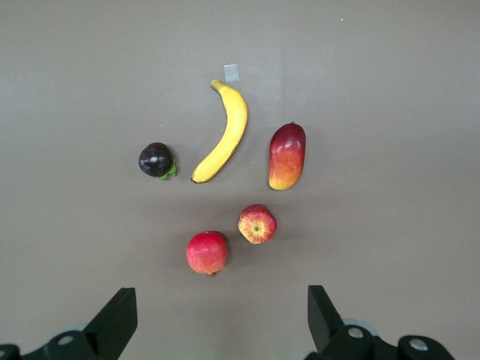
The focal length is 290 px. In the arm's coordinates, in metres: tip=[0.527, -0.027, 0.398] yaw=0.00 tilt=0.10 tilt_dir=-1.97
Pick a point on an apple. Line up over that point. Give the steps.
Apple: at (257, 223)
Spot straight below the gripper: (245, 177)
Offset right in the image: about 0.022 m
Offset up in the image: about -0.072 m
Image right, in the arm's axes = (cos(yaw), sin(yaw)) = (cos(0.00), sin(0.00)) = (1.000, 0.000)
Image up, in the arm's axes = (-sin(yaw), cos(yaw)) = (0.000, 1.000)
Move = offset right * image right + offset up * image up = 0.022 * (1.000, 0.000) + (-0.072) * (0.000, 1.000) = (0.022, -0.072) m
New position = tip + move = (0.527, -0.027) + (0.022, -0.072) = (0.549, -0.099) m
Distance to move = sqrt(0.022^2 + (-0.072)^2) = 0.075 m
Lined up to begin with (within 0.02 m)? 0.075 >= 0.02, so no
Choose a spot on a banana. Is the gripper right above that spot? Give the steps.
Banana: at (211, 165)
Spot straight below the gripper: (245, 177)
Offset right in the image: about -0.060 m
Offset up in the image: about 0.029 m
Image right, in the arm's axes = (cos(yaw), sin(yaw)) = (cos(0.00), sin(0.00)) = (1.000, 0.000)
Image up, in the arm's axes = (-sin(yaw), cos(yaw)) = (0.000, 1.000)
Move = offset right * image right + offset up * image up = -0.060 * (1.000, 0.000) + 0.029 * (0.000, 1.000) = (-0.060, 0.029) m
New position = tip + move = (0.527, -0.027) + (-0.060, 0.029) = (0.467, 0.002) m
Distance to move = sqrt((-0.060)^2 + 0.029^2) = 0.067 m
Lined up (within 0.02 m)? 0.067 >= 0.02, so no
